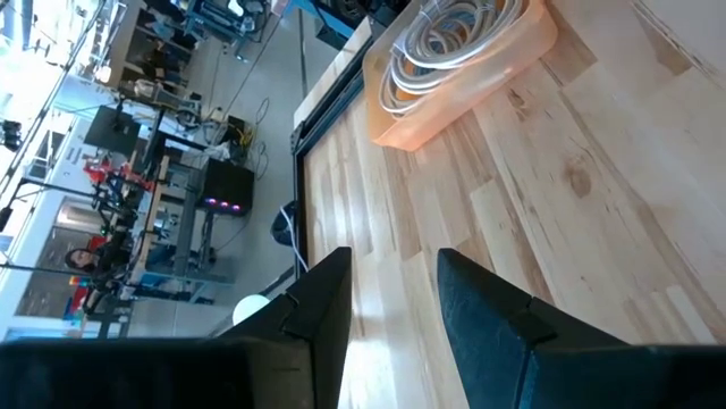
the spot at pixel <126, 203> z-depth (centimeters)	363
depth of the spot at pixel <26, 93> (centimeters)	427
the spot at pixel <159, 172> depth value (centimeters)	368
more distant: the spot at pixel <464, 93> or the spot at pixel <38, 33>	spot at pixel <38, 33>
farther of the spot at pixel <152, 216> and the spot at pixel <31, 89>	spot at pixel <31, 89>
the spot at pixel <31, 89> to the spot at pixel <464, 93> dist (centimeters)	573
